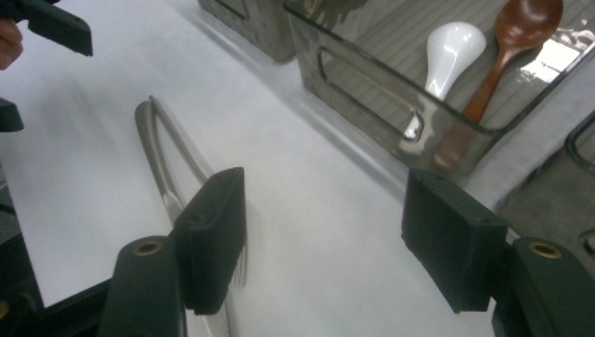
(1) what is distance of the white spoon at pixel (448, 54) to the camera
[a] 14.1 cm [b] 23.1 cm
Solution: b
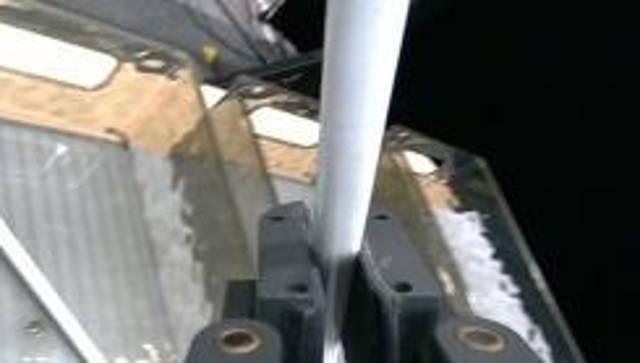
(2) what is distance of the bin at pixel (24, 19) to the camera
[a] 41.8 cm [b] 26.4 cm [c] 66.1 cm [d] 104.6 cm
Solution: b
